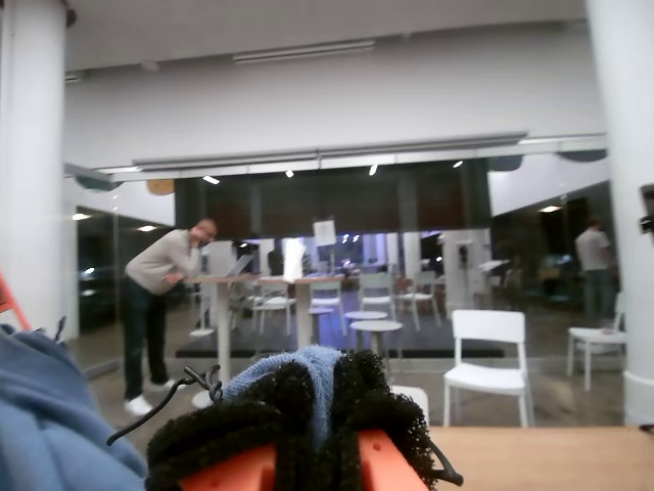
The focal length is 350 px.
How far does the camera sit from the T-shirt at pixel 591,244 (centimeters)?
278.2 cm.
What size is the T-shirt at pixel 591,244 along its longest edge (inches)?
12.6 in.
